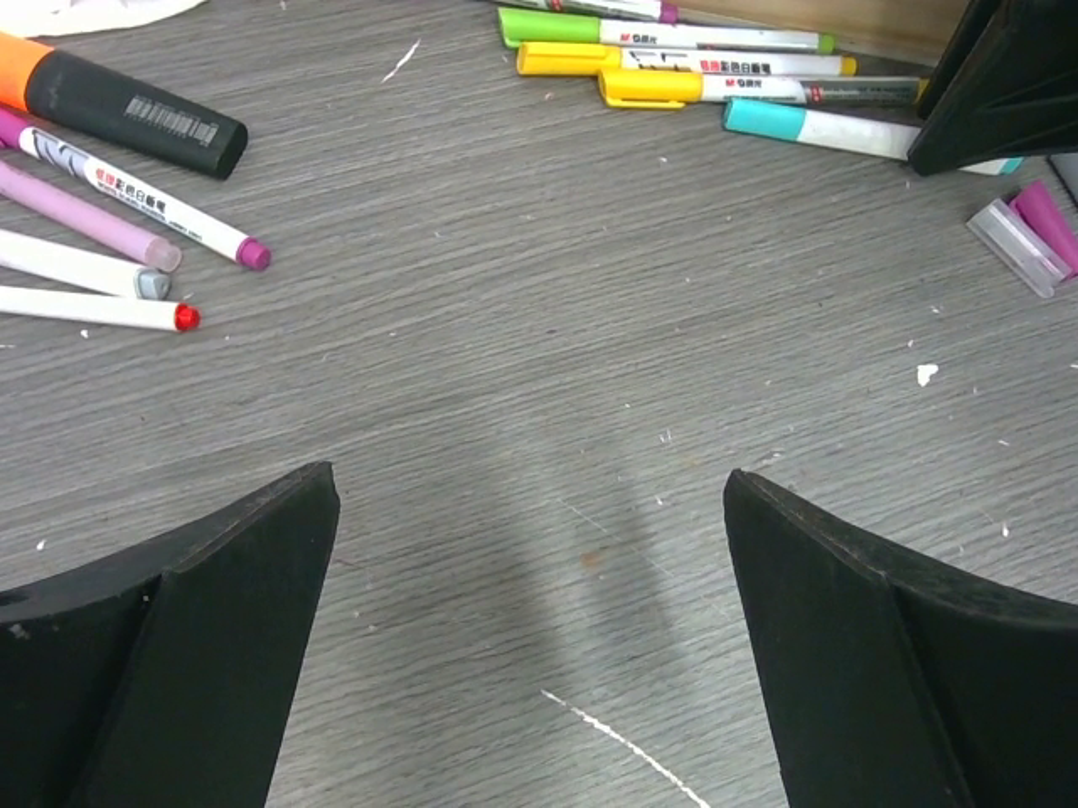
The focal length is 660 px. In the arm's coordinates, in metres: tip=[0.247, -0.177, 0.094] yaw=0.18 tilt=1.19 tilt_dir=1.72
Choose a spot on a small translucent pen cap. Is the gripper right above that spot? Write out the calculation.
Small translucent pen cap: pixel (997, 226)
Spot straight below the gripper: (512, 526)
Gap right in the image: about 0.187 m
Gap up in the image: about 0.118 m
Image right, in the arm's axes = (cos(yaw), sin(yaw)) = (cos(0.18), sin(0.18)) = (0.984, 0.179)
Image up, in the arm's axes = (-sin(yaw), cos(yaw)) = (-0.179, 0.984)
Move = gap right * image right + gap up * image up = 0.187 * (0.984, 0.179) + 0.118 * (-0.179, 0.984) = (0.163, 0.150) m
Goal = tip + move = (0.247, -0.177) + (0.163, 0.150) = (0.410, -0.027) m
Length of the move = sqrt(0.163^2 + 0.150^2) = 0.222 m
Lined up (within 0.02 m)? 0.222 >= 0.02, so no
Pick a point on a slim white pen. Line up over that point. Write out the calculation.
Slim white pen: pixel (76, 268)
Spot straight below the gripper: (512, 526)
Gap right in the image: about -0.154 m
Gap up in the image: about 0.084 m
Image right, in the arm's axes = (cos(yaw), sin(yaw)) = (cos(0.18), sin(0.18)) = (0.984, 0.179)
Image up, in the arm's axes = (-sin(yaw), cos(yaw)) = (-0.179, 0.984)
Move = gap right * image right + gap up * image up = -0.154 * (0.984, 0.179) + 0.084 * (-0.179, 0.984) = (-0.167, 0.055) m
Goal = tip + move = (0.247, -0.177) + (-0.167, 0.055) = (0.080, -0.122) m
Length of the move = sqrt((-0.167)^2 + 0.055^2) = 0.176 m
Already lined up (within 0.02 m)? 0.176 >= 0.02, so no
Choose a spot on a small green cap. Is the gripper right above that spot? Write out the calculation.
Small green cap: pixel (541, 32)
Spot straight below the gripper: (512, 526)
Gap right in the image: about 0.006 m
Gap up in the image: about 0.196 m
Image right, in the arm's axes = (cos(yaw), sin(yaw)) = (cos(0.18), sin(0.18)) = (0.984, 0.179)
Image up, in the arm's axes = (-sin(yaw), cos(yaw)) = (-0.179, 0.984)
Move = gap right * image right + gap up * image up = 0.006 * (0.984, 0.179) + 0.196 * (-0.179, 0.984) = (-0.029, 0.194) m
Goal = tip + move = (0.247, -0.177) + (-0.029, 0.194) = (0.218, 0.017) m
Length of the move = sqrt((-0.029)^2 + 0.194^2) = 0.196 m
Lined up (within 0.02 m)? 0.196 >= 0.02, so no
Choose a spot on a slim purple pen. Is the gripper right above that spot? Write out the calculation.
Slim purple pen: pixel (152, 251)
Spot straight below the gripper: (512, 526)
Gap right in the image: about -0.129 m
Gap up in the image: about 0.092 m
Image right, in the arm's axes = (cos(yaw), sin(yaw)) = (cos(0.18), sin(0.18)) = (0.984, 0.179)
Image up, in the arm's axes = (-sin(yaw), cos(yaw)) = (-0.179, 0.984)
Move = gap right * image right + gap up * image up = -0.129 * (0.984, 0.179) + 0.092 * (-0.179, 0.984) = (-0.143, 0.067) m
Goal = tip + move = (0.247, -0.177) + (-0.143, 0.067) = (0.104, -0.110) m
Length of the move = sqrt((-0.143)^2 + 0.067^2) = 0.158 m
Lined up (within 0.02 m)? 0.158 >= 0.02, so no
